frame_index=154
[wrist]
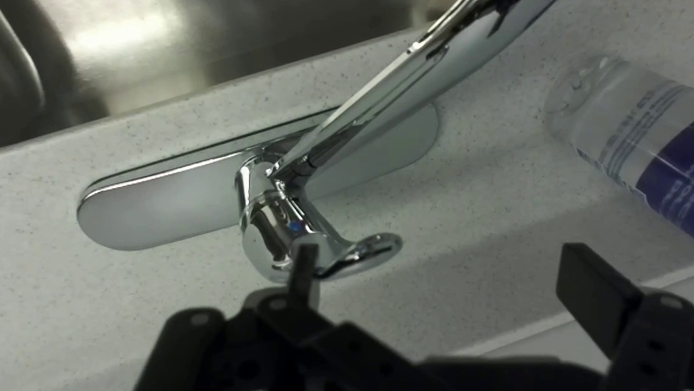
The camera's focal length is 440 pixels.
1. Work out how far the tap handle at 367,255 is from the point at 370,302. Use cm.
Around 19.2 cm.
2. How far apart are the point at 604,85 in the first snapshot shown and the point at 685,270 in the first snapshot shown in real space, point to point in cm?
Around 16.8 cm.
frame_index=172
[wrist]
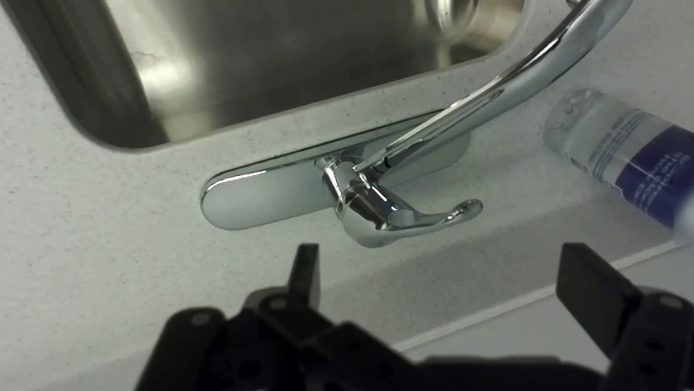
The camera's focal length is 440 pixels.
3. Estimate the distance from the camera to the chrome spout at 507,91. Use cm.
Around 26.5 cm.
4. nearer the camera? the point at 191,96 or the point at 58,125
The point at 58,125.
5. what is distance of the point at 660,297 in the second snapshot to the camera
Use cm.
Around 11.6 cm.
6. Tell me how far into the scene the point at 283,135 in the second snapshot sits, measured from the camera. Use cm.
Around 37.8 cm.
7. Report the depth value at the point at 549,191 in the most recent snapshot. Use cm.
Around 51.9 cm.
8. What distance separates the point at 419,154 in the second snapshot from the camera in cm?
Around 32.7 cm.
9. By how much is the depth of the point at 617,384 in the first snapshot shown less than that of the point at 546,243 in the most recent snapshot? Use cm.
41.6 cm.
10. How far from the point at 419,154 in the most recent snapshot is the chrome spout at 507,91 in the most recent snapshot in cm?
Around 8.2 cm.
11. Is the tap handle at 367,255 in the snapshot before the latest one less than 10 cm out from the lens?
Nope.
